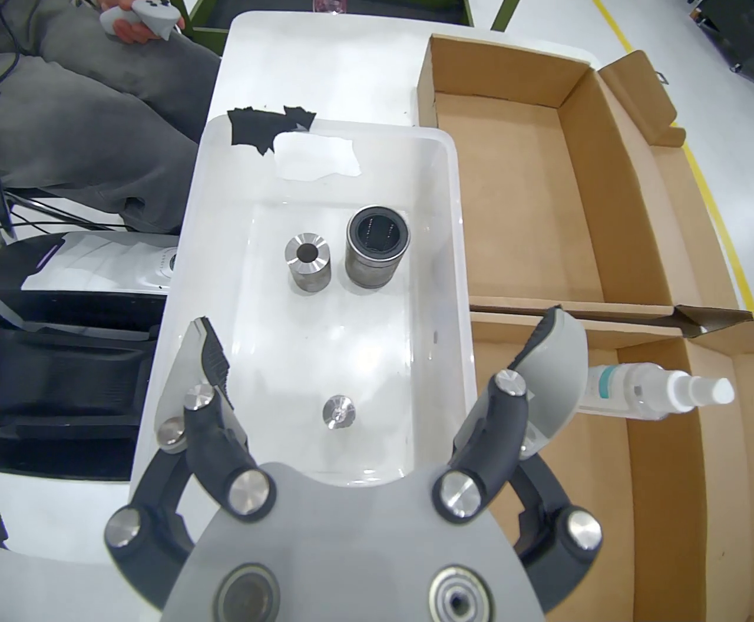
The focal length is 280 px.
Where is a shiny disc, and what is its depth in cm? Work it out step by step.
Pixel: (338, 409)
Edge pixels: (322, 412), (355, 412)
Apparent size = 355 − 322 = 33 px
True size ≈ 2.5 cm
Distance from the camera = focal length × true size / apparent size = 280 × 2.5 / 33 = 21.2 cm
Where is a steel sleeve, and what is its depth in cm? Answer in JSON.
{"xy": [377, 234], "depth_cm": 25.0}
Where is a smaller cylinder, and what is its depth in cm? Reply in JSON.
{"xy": [308, 259], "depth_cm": 24.9}
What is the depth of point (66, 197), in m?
0.417
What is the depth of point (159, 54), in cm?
44.8
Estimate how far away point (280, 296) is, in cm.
27.9
